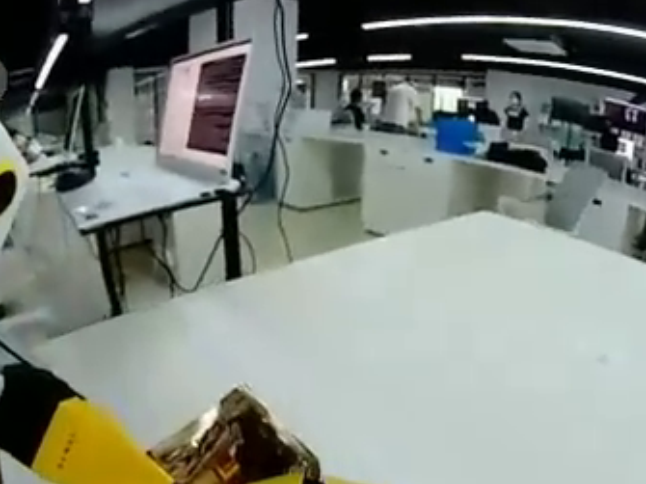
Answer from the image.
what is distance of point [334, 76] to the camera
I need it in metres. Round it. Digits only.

5.4

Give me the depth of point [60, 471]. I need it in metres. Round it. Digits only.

0.1

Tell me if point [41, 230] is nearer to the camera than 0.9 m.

Nope

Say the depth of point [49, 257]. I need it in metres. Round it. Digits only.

1.5

